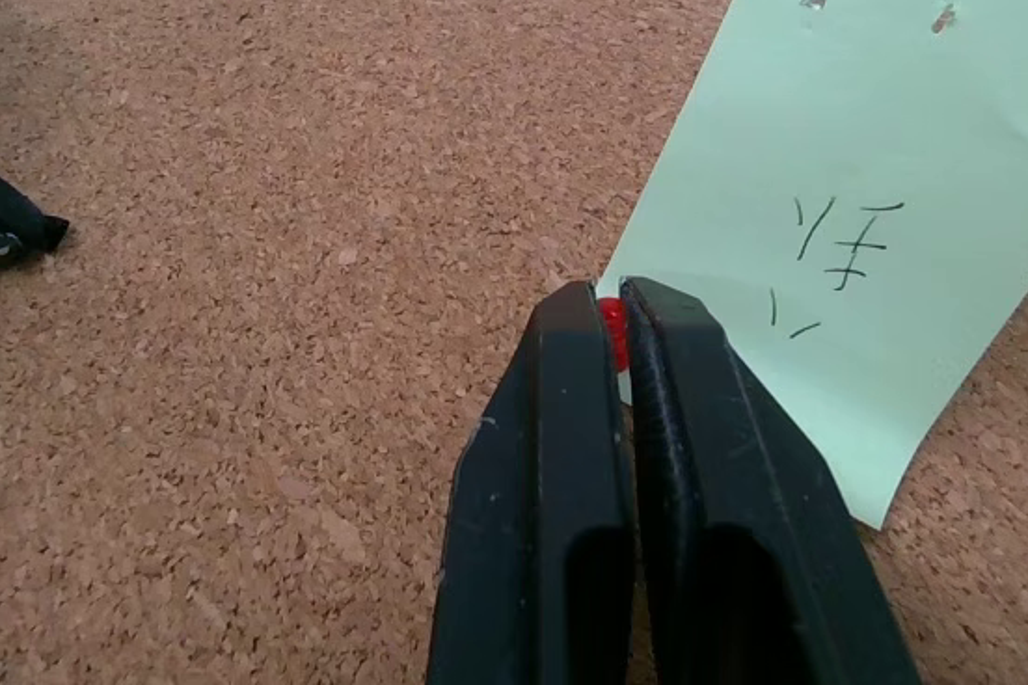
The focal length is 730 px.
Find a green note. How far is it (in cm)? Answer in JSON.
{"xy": [906, 121], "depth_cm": 10.0}
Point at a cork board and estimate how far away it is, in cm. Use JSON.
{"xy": [343, 62], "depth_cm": 15.6}
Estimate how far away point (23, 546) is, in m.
0.093
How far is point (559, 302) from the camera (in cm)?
9.4
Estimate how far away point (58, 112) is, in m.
0.146
